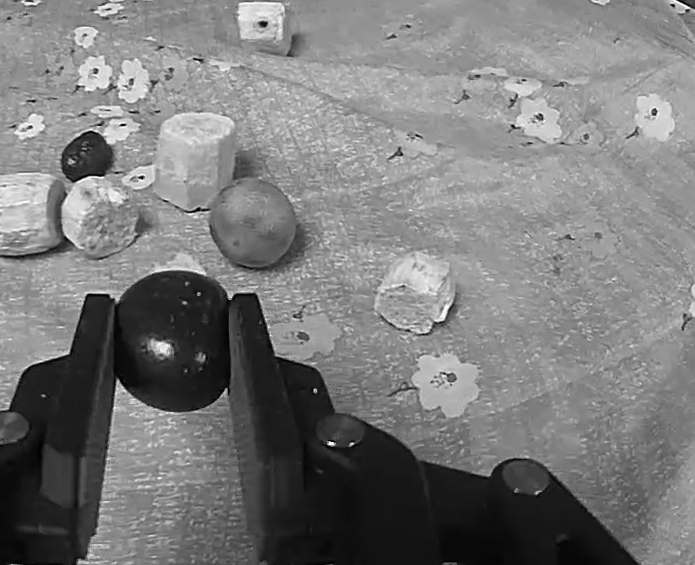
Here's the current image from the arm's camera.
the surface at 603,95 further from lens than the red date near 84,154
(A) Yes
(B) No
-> (A) Yes
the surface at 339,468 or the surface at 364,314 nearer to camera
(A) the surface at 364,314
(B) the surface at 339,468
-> (B) the surface at 339,468
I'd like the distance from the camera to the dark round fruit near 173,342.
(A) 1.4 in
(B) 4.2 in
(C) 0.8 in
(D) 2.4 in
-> (B) 4.2 in
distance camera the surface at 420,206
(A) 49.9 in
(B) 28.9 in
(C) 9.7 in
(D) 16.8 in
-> (C) 9.7 in
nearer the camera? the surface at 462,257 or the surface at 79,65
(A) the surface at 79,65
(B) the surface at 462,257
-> (B) the surface at 462,257
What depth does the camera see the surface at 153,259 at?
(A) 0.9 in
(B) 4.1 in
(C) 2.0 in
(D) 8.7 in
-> (D) 8.7 in
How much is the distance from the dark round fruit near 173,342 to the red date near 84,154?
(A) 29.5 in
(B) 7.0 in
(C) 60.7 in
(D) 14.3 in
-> (B) 7.0 in
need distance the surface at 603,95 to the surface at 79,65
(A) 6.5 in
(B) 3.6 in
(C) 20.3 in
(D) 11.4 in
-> (D) 11.4 in
